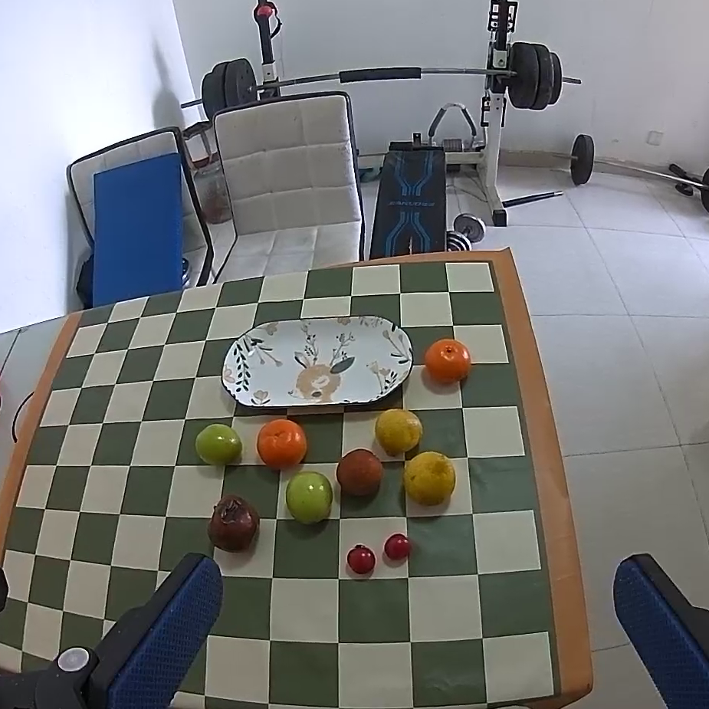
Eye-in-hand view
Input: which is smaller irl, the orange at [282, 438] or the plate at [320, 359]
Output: The orange.
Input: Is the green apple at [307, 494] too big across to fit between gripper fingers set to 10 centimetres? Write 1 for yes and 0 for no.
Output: 0
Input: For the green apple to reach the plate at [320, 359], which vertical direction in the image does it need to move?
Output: Up.
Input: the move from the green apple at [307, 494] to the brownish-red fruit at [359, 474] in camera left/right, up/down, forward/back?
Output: Right: 5.8 centimetres / up: 2.3 centimetres / forward: 1.3 centimetres.
